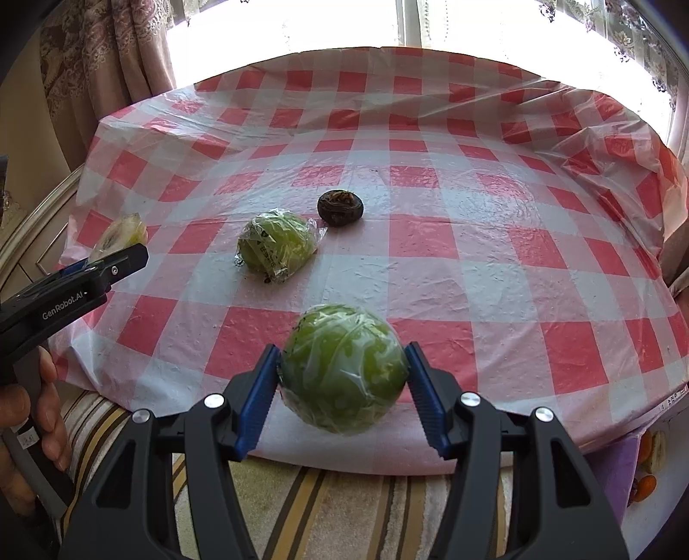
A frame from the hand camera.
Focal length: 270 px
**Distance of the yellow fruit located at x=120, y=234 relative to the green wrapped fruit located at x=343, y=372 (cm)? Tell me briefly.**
Somewhere around 19.0 cm.

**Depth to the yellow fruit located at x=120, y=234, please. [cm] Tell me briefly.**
14.6 cm or so.

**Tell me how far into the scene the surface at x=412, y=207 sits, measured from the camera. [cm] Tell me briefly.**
About 24.6 cm.

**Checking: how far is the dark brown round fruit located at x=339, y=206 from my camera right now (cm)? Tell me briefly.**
22.3 cm or so.

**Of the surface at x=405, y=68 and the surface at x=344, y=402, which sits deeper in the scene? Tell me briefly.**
The surface at x=405, y=68 sits farther back.

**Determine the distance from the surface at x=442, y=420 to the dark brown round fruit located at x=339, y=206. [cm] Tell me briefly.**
I get 19.0 cm.

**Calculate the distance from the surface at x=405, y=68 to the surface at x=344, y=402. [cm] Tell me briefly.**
60.2 cm

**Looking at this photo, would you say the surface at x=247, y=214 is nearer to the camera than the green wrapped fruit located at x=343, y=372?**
nope

